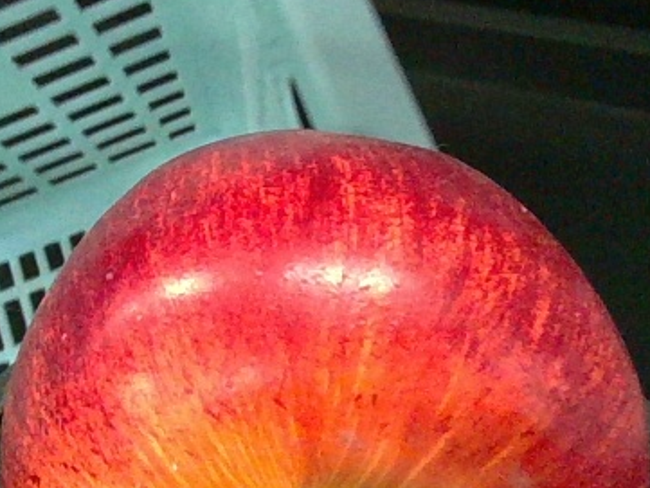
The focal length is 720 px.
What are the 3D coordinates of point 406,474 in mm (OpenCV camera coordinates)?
(7, 20, 65)

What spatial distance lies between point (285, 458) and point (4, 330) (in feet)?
0.973

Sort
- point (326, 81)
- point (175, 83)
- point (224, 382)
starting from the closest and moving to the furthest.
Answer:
point (224, 382) < point (326, 81) < point (175, 83)

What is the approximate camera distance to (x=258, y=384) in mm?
61

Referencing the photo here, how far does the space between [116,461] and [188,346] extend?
0.012 metres

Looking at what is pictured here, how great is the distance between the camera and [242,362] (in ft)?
0.200

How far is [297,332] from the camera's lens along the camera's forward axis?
2.43 inches

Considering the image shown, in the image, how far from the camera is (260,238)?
6.5cm

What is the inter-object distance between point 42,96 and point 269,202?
0.221 meters

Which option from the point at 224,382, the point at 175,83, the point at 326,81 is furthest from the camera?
the point at 175,83

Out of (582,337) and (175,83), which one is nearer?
(582,337)

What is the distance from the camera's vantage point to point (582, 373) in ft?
0.227

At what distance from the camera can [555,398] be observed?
0.067m

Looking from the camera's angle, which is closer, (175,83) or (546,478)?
(546,478)

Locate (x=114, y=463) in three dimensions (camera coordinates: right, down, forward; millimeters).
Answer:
(-18, 19, 61)

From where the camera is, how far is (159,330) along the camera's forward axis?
0.202ft

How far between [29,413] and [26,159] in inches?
9.91

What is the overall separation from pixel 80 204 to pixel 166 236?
0.279 metres

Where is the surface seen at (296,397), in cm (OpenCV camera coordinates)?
(-0.3, 1.3, 6.2)

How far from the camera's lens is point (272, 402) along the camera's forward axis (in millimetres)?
61

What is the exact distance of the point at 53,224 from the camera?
32.7cm

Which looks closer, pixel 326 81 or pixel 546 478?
pixel 546 478
